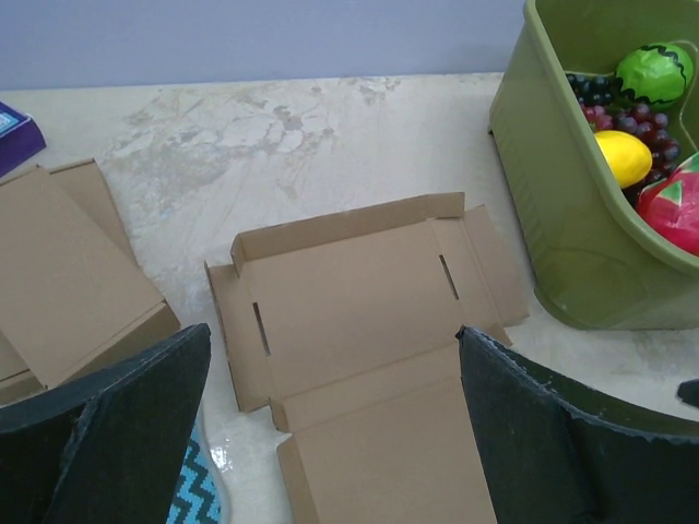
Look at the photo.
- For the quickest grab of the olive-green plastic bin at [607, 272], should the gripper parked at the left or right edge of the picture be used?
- right
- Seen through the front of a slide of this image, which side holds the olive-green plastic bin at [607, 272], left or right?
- right
